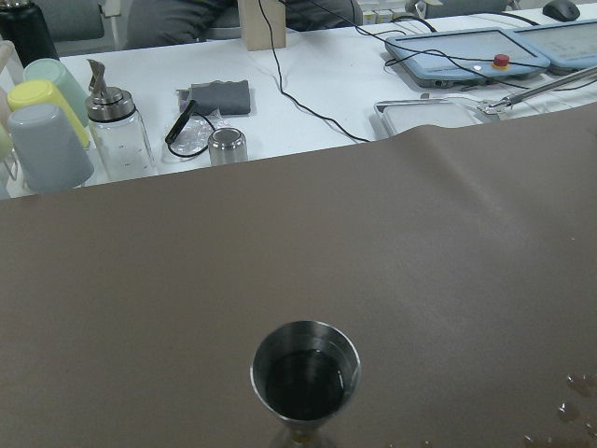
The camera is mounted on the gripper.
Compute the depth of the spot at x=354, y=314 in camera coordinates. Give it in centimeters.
34.7
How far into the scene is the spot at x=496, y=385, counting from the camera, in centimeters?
30.2
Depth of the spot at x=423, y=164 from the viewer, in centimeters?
49.8
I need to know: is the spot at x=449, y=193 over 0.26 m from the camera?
Yes
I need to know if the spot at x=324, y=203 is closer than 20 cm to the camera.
No
